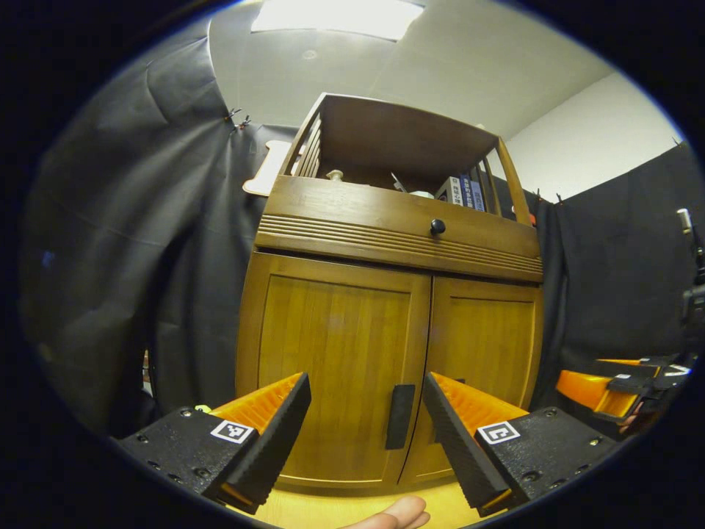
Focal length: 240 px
What's the distance to point [453, 223] from the camera position? Answer in cm. -> 37 centimeters
What's the distance to point [297, 371] from the camera position? Answer in cm. -> 28 centimeters
What's the distance to point [274, 304] from the camera position? Answer in cm. -> 30 centimeters
What's the distance to point [391, 420] from the camera position? Answer in cm. -> 26 centimeters
What's the distance to point [473, 131] from the camera position? Answer in cm. -> 56 centimeters
What's the distance to point [261, 183] from the camera position? Answer in cm. -> 76 centimeters
Please give distance of point [261, 183] from point [274, 304]. Answer in cm. -> 65 centimeters
From the viewpoint of this shot, is point [170, 300] under 30 centimeters away? -> nope
